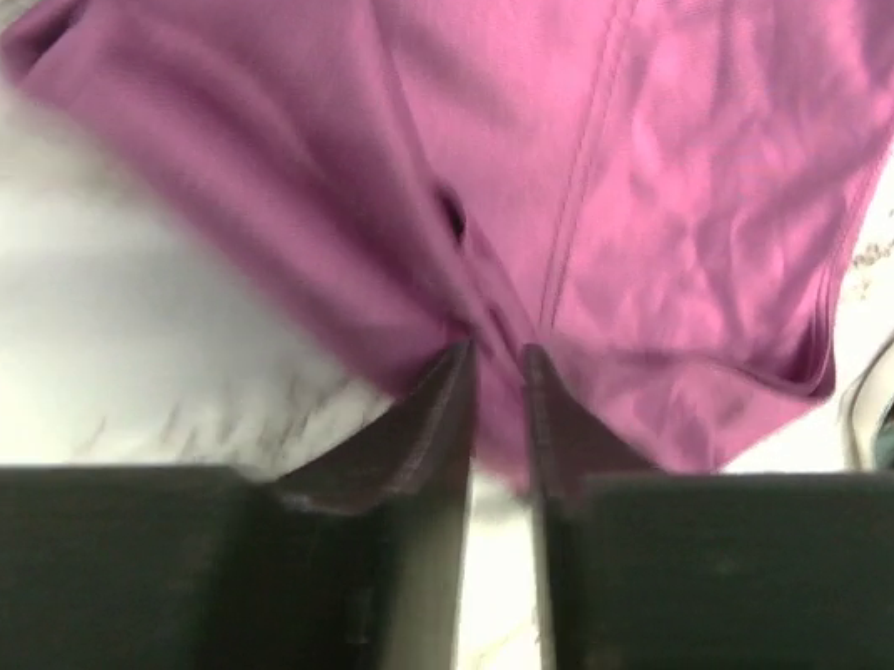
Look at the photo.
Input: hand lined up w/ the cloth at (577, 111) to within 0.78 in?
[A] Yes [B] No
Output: B
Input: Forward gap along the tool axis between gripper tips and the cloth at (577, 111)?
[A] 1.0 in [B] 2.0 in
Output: B
